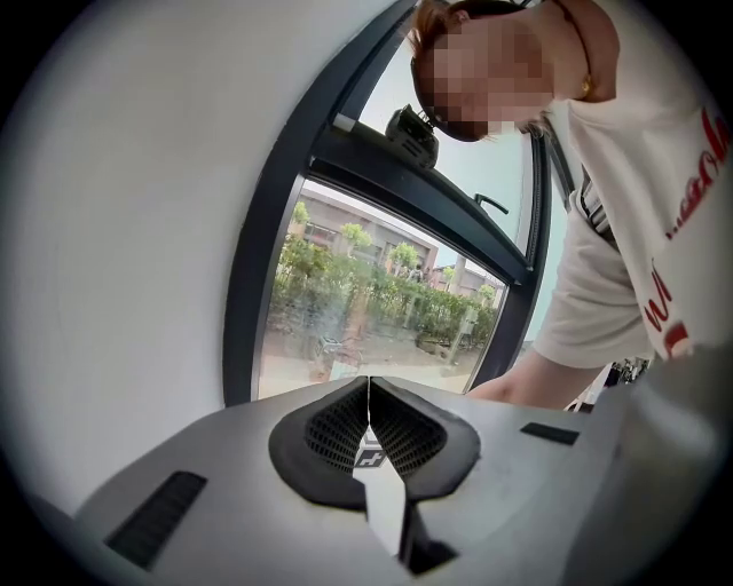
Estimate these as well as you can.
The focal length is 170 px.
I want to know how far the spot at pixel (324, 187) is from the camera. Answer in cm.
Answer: 32.1 cm
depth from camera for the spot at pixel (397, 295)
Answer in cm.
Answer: 45.9 cm
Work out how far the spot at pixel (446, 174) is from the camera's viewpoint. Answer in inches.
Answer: 15.5 in
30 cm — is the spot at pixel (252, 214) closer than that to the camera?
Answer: yes
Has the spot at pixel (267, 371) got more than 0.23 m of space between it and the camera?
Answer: yes
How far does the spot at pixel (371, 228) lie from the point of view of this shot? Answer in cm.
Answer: 38.6 cm
